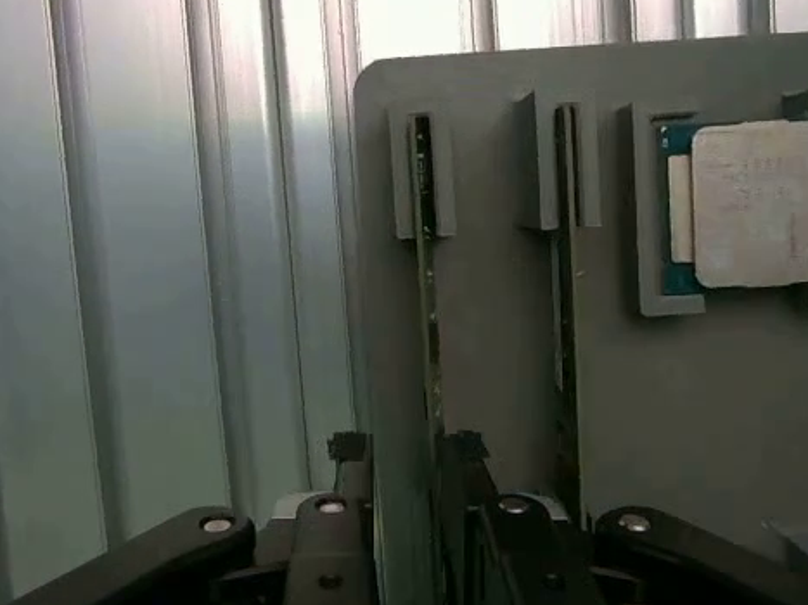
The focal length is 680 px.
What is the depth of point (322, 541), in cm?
9.7
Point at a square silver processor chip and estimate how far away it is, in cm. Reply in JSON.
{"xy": [767, 178], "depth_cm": 17.7}
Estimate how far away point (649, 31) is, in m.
0.20
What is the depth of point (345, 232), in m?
0.20
